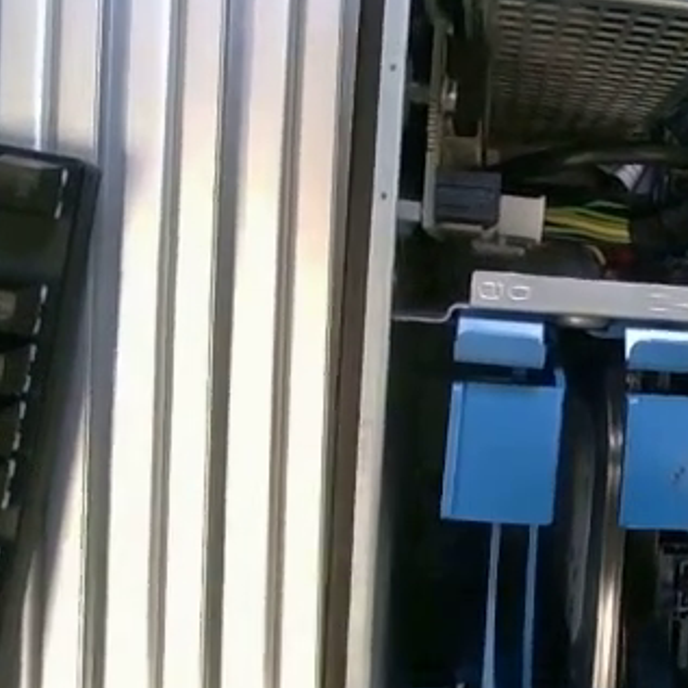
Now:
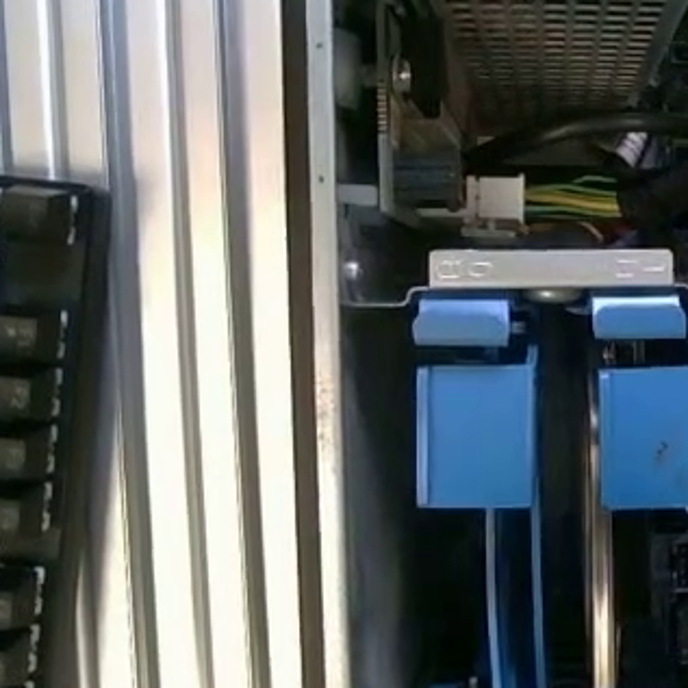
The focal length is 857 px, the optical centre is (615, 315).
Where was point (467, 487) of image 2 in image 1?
[490, 501]
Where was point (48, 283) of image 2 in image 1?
[30, 256]
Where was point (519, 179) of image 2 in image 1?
[541, 200]
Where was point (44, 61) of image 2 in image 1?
[39, 27]
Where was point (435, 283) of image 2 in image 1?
[476, 302]
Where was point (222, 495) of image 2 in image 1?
[188, 483]
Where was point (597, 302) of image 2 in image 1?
[631, 333]
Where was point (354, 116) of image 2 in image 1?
[408, 132]
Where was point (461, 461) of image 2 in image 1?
[487, 476]
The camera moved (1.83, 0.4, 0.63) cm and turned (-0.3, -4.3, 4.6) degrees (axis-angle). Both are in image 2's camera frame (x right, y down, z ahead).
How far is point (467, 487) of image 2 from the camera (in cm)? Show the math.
Match in image 1: (490, 501)
Lens distortion: small
Corrected for the turn = (490, 501) rotated by (0.3, 4.3, -4.6) degrees = (570, 502)
Disparity in x = 570 - 467 = 103 px
Pixels from centre = 570 - 615 = -45 px
Depth = (focal length · move right - pixels from centre · move ahead) / disparity = (857 · 1.83 - (-45) · 0.63) / 103 = (1568.31 - (-28.35)) / 103 = 1596.66 / 103 = 15.5 cm
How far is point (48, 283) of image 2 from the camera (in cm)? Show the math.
Match in image 1: (30, 256)
Lens distortion: too large to triangulate
Estimated depth ≈ 27.3 cm
